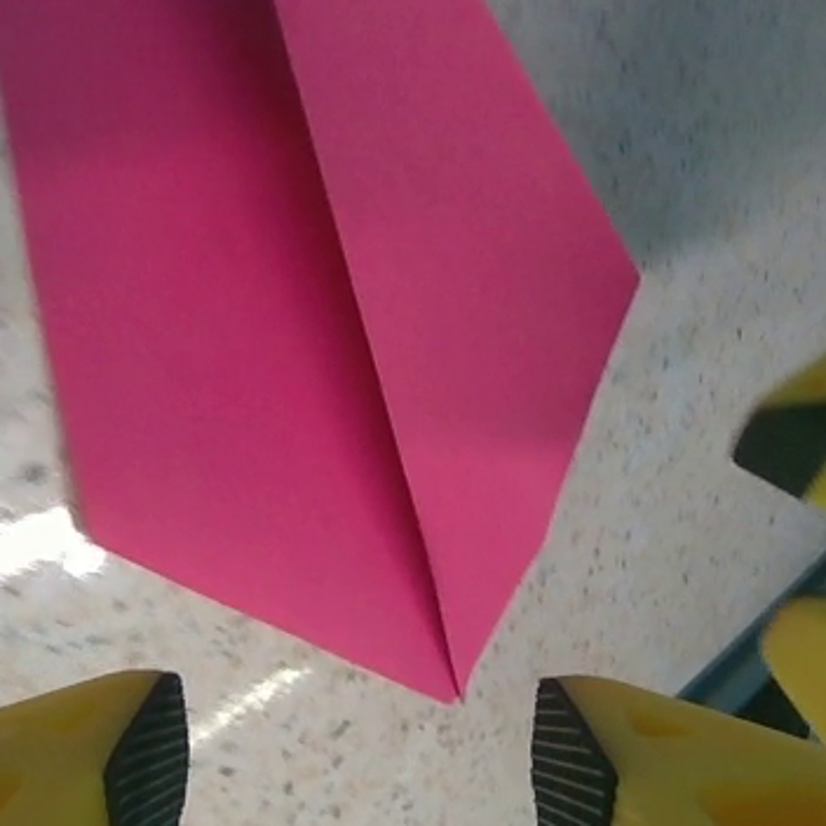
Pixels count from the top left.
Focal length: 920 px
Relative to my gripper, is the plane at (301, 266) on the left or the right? left
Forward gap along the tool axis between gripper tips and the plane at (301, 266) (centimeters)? approximately 9.4 cm
